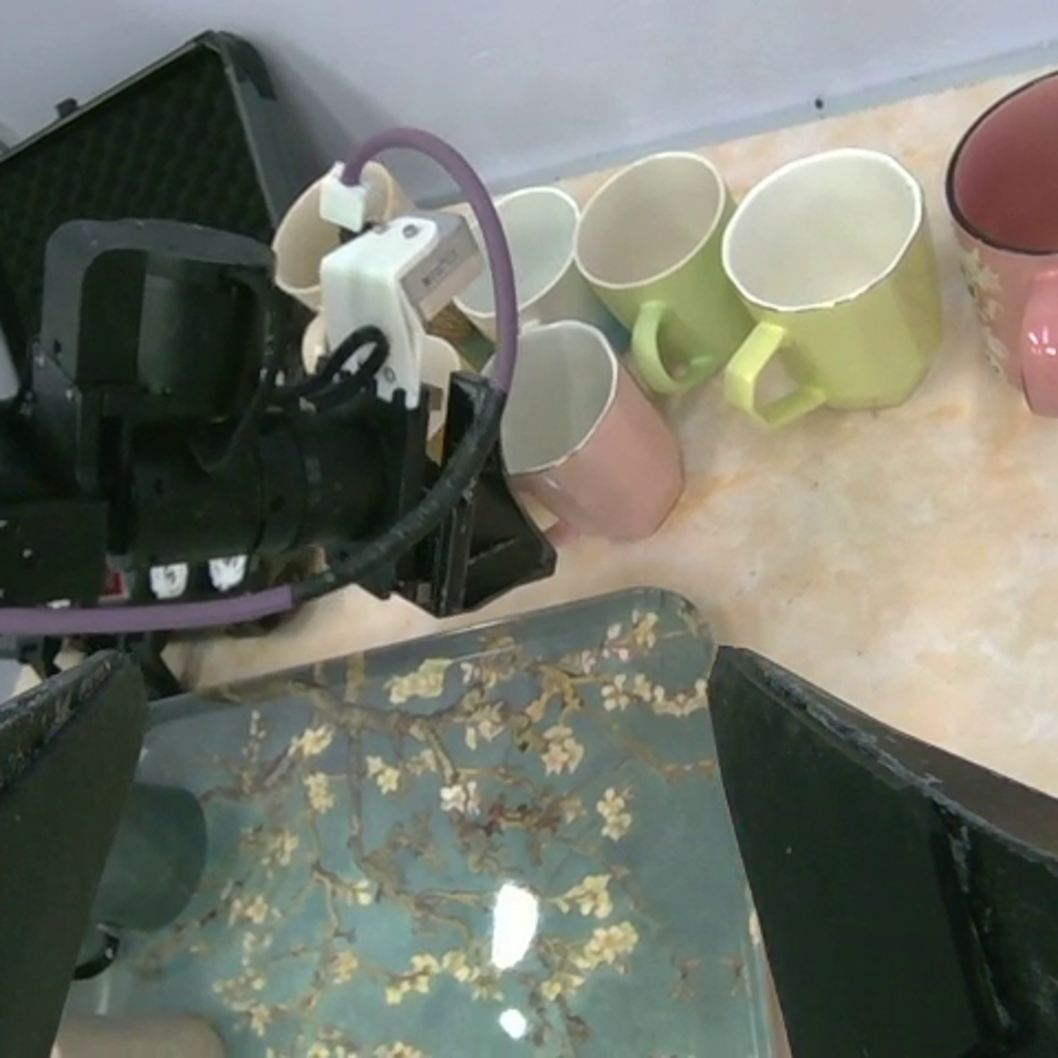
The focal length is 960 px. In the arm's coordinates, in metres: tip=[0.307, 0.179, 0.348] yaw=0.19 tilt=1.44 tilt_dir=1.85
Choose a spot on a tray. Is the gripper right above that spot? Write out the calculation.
Tray: pixel (463, 858)
Spot straight below the gripper: (869, 939)
Gap right in the image ≈ -0.191 m
Gap up in the image ≈ 0.055 m
Image right, in the arm's axes = (cos(yaw), sin(yaw)) = (cos(0.19), sin(0.19)) = (0.982, 0.189)
Image up, in the arm's axes = (-sin(yaw), cos(yaw)) = (-0.189, 0.982)
Move = gap right · image right + gap up · image up = -0.191 · (0.982, 0.189) + 0.055 · (-0.189, 0.982) = (-0.198, 0.018) m
New position = tip + move = (0.307, 0.179) + (-0.198, 0.018) = (0.109, 0.197) m
Length of the move = √((-0.198)² + 0.018²) = 0.199 m
Lined up (within 0.02 m)? 0.199 ≥ 0.02, so no
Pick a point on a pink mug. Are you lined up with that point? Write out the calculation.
Pink mug: pixel (598, 433)
Spot straight below the gripper: (869, 939)
Gap right in the image ≈ -0.050 m
Gap up in the image ≈ 0.203 m
Image right, in the arm's axes = (cos(yaw), sin(yaw)) = (cos(0.19), sin(0.19)) = (0.982, 0.189)
Image up, in the arm's axes = (-sin(yaw), cos(yaw)) = (-0.189, 0.982)
Move = gap right · image right + gap up · image up = -0.050 · (0.982, 0.189) + 0.203 · (-0.189, 0.982) = (-0.087, 0.190) m
New position = tip + move = (0.307, 0.179) + (-0.087, 0.190) = (0.220, 0.369) m
Length of the move = √((-0.087)² + 0.190²) = 0.209 m
Lined up (within 0.02 m)? 0.209 ≥ 0.02, so no
